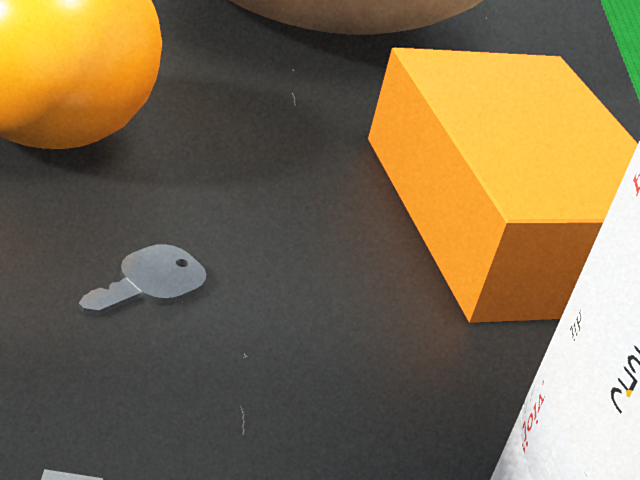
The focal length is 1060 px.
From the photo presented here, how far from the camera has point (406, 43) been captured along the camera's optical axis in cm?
49.5

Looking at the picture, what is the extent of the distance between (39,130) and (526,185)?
0.156 m

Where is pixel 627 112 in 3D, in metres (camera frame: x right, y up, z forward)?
(0.140, 0.058, 0.484)

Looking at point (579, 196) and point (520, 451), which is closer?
point (520, 451)

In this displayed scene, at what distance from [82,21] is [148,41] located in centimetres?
2.6

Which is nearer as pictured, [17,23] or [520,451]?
[520,451]

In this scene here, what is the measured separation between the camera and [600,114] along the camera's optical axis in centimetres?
38.3

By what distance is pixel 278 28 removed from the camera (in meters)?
0.481

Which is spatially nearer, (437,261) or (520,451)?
(520,451)

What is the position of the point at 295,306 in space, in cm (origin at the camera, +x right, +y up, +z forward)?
(-0.8, -2.1, 32.9)

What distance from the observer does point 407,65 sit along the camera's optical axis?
383 mm

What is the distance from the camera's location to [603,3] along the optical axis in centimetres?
318.4

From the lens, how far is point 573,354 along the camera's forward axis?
0.221 meters

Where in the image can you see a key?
(149, 280)

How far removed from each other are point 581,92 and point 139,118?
165mm

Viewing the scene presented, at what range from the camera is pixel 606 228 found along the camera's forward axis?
0.216 meters

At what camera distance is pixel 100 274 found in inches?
12.69

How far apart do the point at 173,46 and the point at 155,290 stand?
16.3 cm
